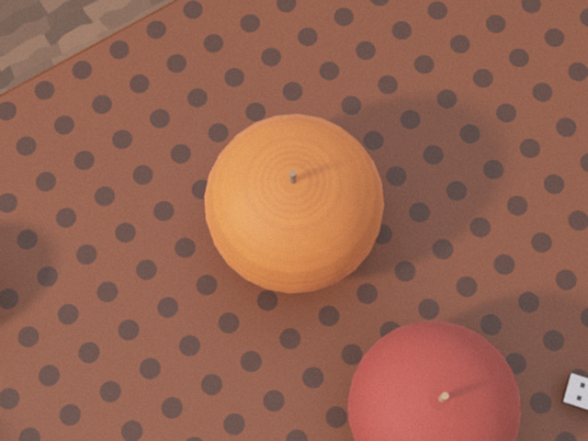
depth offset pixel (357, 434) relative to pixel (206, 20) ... -8.3 centimetres
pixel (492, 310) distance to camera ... 48.5 centimetres
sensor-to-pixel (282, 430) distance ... 47.4 centimetres
